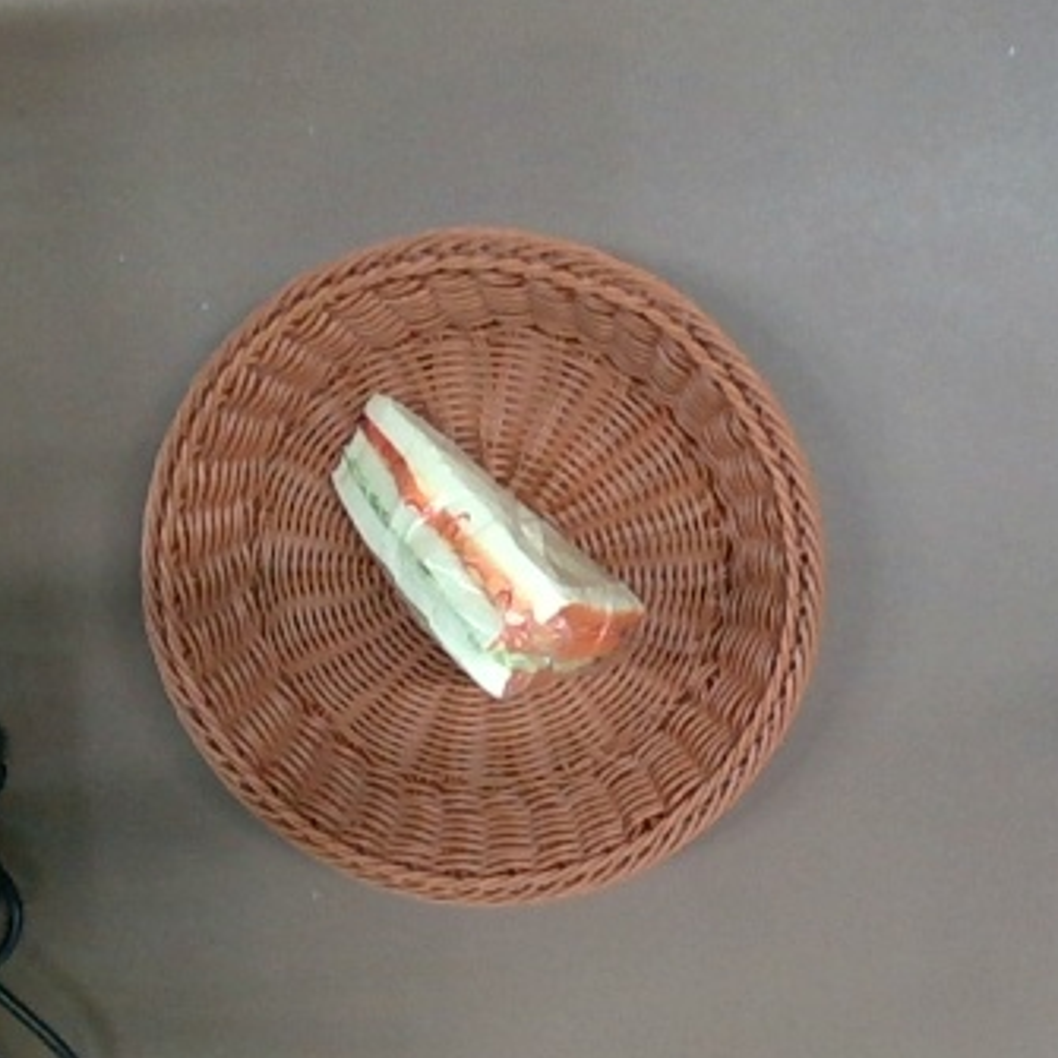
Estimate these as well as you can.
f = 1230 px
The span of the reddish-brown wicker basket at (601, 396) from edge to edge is 0.29 m.
